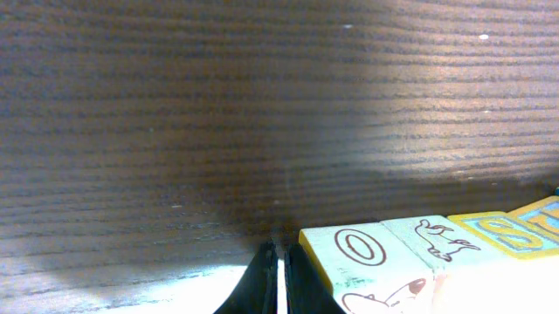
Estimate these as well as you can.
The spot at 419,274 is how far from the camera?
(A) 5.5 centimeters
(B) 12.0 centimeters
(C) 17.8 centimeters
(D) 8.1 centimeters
D
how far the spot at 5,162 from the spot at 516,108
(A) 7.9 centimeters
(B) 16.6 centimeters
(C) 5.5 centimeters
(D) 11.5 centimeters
B
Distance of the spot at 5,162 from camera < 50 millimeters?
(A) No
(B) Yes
A
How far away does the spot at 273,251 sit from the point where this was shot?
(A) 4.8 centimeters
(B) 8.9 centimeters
B
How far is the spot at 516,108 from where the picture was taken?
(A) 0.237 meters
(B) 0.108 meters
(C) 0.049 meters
B
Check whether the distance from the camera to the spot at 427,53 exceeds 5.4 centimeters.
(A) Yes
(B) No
A
